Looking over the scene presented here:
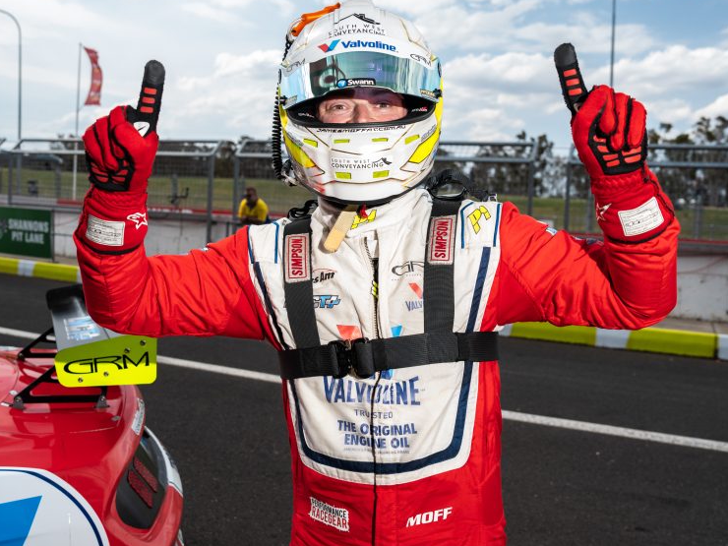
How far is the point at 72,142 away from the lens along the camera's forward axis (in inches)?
507

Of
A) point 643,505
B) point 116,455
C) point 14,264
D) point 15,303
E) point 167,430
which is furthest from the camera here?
point 14,264

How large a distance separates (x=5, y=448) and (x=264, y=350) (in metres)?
4.97

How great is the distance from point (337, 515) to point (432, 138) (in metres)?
0.95

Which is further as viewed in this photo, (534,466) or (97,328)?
(534,466)

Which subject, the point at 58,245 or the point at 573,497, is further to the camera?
the point at 58,245

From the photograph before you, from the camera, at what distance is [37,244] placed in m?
12.5

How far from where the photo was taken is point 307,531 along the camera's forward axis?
181 centimetres

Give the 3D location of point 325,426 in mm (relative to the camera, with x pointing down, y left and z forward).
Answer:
(360, 91, 1748)

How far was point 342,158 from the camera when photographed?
1.75 m

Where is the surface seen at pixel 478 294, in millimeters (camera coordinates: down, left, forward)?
(50, -265, 1712)

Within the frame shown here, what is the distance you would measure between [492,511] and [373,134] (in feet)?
3.09

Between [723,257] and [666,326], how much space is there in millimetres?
1183

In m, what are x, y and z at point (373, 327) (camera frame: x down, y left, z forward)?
(0.13, -0.02, 1.73)

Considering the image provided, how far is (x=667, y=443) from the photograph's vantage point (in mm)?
4752

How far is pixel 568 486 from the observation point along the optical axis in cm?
402

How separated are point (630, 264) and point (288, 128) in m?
0.87

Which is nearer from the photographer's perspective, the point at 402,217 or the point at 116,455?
the point at 402,217

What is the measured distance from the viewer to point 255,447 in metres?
4.44

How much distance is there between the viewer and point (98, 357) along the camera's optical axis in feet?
7.09

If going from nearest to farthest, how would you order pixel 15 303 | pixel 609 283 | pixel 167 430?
1. pixel 609 283
2. pixel 167 430
3. pixel 15 303

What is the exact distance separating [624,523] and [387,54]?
280cm

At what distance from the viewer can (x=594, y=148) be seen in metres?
1.48
